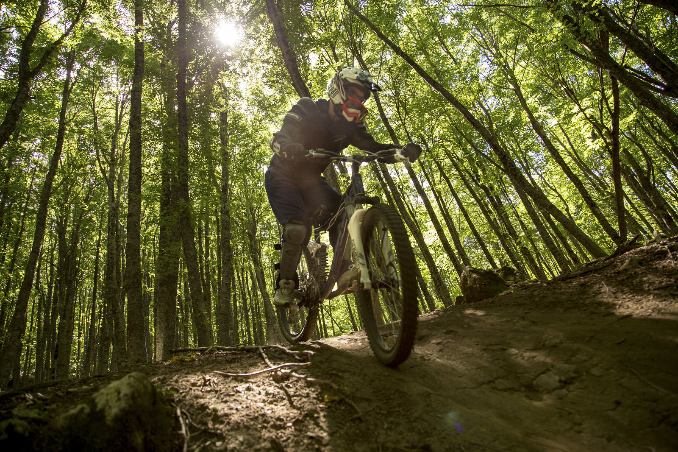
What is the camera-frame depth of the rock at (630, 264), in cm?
327.7
